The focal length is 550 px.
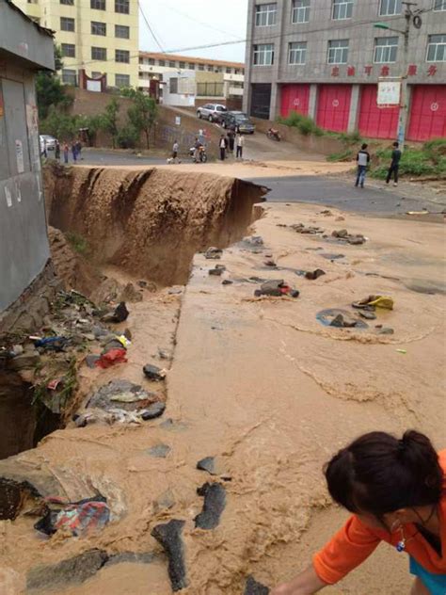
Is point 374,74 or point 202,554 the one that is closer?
point 202,554

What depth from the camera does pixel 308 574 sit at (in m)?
2.05

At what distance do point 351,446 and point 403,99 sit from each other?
21.6 meters

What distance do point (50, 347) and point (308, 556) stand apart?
15.0ft

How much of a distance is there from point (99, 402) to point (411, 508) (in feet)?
10.7

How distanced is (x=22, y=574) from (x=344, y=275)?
6.44m

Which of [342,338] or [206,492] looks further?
[342,338]

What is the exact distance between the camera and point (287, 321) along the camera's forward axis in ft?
20.8

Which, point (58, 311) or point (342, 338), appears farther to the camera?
point (58, 311)

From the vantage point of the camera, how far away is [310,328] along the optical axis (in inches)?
243

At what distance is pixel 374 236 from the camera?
11156mm

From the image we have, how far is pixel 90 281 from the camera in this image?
15.0m

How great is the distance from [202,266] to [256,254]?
1188 millimetres

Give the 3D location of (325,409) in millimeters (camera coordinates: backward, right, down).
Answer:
(-4375, 807, 882)

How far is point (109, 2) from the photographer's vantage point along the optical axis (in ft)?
157

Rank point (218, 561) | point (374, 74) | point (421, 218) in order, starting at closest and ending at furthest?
point (218, 561) < point (421, 218) < point (374, 74)

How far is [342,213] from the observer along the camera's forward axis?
1373 cm

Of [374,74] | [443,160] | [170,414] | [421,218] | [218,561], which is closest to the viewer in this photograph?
[218,561]

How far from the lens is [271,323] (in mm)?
6258

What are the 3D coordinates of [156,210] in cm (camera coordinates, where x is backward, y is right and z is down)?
(-1814, -218, -285)

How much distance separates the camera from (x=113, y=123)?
112 ft

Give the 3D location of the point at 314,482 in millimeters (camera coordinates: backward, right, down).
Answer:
(-3445, 571, 1152)

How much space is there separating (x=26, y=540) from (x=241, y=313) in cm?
401
